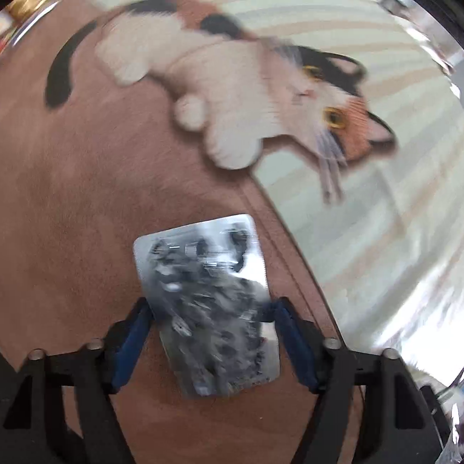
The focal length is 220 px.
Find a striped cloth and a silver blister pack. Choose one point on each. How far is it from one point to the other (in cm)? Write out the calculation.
Striped cloth: pixel (380, 273), depth ≈ 13.4 cm
Silver blister pack: pixel (202, 273), depth ≈ 11.7 cm
Offset in the image plane ≈ 13.8 cm
Depth offset = 13.4 - 11.7 = 1.7 cm
Distance = √(offset in the image plane² + depth offset²) = √(13.8² + 1.7²) = 13.9 cm
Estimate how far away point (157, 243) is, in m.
0.118
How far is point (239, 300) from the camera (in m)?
0.118
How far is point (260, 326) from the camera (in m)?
0.118
